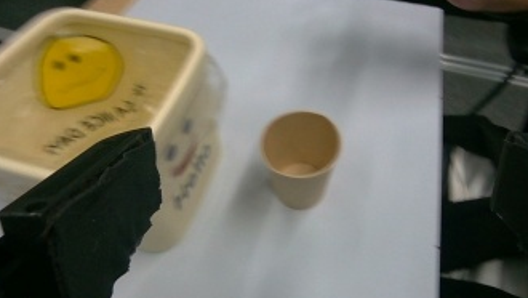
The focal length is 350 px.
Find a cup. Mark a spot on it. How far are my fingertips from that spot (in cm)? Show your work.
Where the fingertips would meet: at (323, 136), depth: about 11.2 cm
Cup: at (301, 136), depth: about 35.2 cm
Forward = object depth - fingertip depth = 35.2 - 11.2 = 24.0 cm
Right of the fingertips: about -0.1 cm
Down from the fingertips: about 0.5 cm
Total distance = sqrt(forward^2 + right^2 + down^2) = sqrt(24.0^2 + (-0.1)^2 + 0.5^2) = 24.0 cm
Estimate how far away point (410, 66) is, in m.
0.481
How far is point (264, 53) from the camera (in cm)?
50.0
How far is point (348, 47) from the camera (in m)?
0.507
